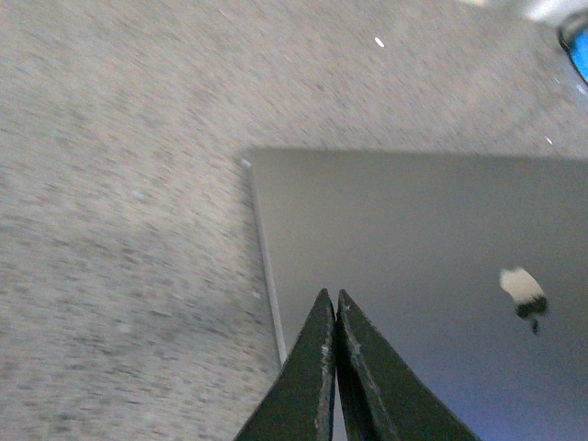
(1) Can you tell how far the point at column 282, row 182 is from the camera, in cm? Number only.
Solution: 21
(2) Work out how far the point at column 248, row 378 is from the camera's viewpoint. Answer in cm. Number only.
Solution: 16
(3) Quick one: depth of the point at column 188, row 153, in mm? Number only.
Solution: 208
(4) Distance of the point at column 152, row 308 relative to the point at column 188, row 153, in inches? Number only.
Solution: 4
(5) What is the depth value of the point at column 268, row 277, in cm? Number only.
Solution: 18
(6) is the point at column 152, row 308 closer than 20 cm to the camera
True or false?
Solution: true
